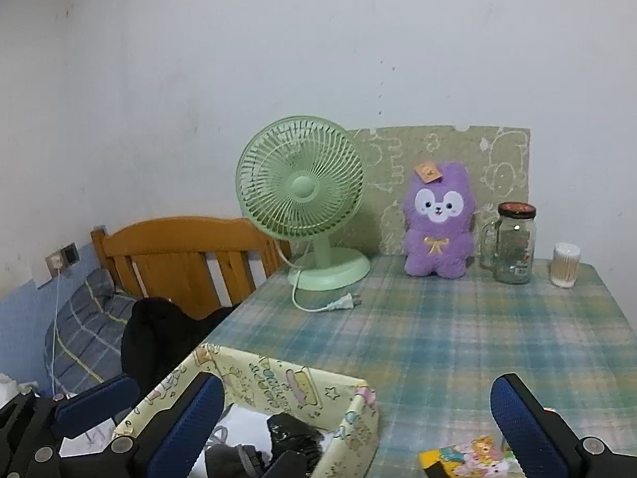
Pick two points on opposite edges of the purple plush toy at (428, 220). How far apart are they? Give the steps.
True span ~ 12.5 cm
Opposite edges: (406, 220), (471, 220)
Span in the image = 471 - 406 = 65 px
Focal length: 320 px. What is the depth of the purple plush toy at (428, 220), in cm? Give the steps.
Distance from the camera = focal length * true span / span in the image = 320 * 12.5 / 65 = 61.5 cm
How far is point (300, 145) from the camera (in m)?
0.47
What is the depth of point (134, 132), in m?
0.76
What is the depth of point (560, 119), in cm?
48.1
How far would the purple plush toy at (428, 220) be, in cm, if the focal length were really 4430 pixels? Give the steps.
Distance from the camera = focal length * true span / span in the image = 4430 * 12.5 / 65 = 851.9 cm
